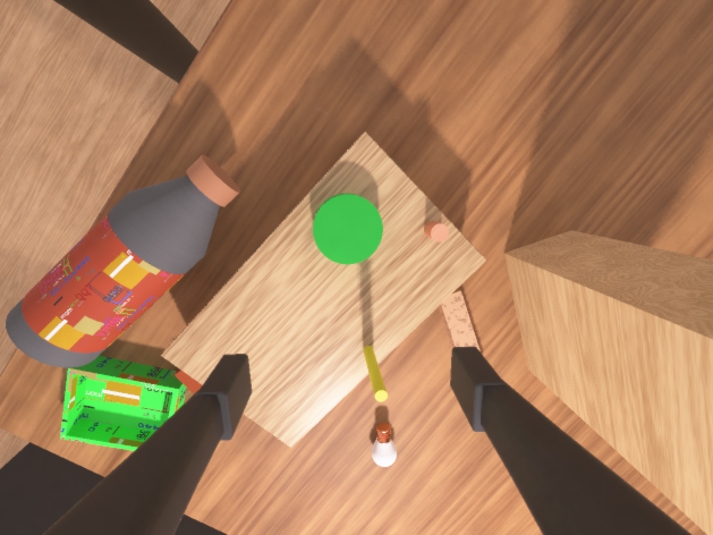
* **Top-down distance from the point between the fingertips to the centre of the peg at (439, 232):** 7.2 centimeters
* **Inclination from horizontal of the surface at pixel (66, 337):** 20 deg
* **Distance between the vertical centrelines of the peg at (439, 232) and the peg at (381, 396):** 9.0 centimeters
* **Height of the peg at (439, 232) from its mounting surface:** 1.4 centimeters
